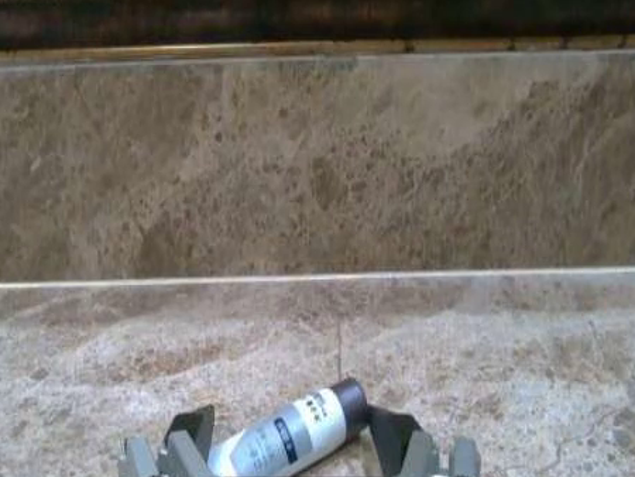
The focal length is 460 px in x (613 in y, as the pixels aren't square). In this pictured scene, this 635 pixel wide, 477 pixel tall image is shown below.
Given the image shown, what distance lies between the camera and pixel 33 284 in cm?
33.5

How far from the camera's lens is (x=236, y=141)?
1.072 feet

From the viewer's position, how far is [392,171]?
34.4 cm

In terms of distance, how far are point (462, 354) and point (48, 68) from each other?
0.31m

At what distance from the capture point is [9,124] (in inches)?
12.08

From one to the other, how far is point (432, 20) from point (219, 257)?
0.634ft

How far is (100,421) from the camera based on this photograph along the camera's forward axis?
22.8 cm

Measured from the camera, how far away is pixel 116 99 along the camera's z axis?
311 mm

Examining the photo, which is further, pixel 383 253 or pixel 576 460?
pixel 383 253

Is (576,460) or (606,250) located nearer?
(576,460)

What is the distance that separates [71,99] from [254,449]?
231mm

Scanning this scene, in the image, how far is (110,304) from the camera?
0.32 meters

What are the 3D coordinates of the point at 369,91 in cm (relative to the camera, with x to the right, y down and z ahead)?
(3.4, -7.6, 32.8)

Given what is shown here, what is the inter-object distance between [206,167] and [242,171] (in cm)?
2.6

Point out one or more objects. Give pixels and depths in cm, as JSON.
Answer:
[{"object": "white tube", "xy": [285, 439], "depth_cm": 20.2}]

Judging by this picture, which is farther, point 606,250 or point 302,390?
point 606,250

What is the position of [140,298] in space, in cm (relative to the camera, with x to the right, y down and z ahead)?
(-13.1, 3.3, 32.7)

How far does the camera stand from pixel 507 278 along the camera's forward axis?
36.6 cm
